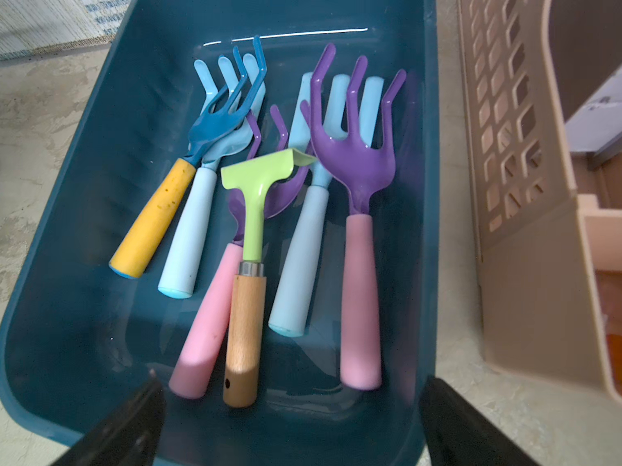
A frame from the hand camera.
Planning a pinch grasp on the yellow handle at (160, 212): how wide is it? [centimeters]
2.4 cm
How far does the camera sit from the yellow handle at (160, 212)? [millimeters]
234 mm
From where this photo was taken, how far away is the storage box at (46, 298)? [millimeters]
187 mm
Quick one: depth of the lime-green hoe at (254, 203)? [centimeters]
19.5 cm
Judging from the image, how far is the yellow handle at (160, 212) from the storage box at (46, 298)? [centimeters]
9.4 cm
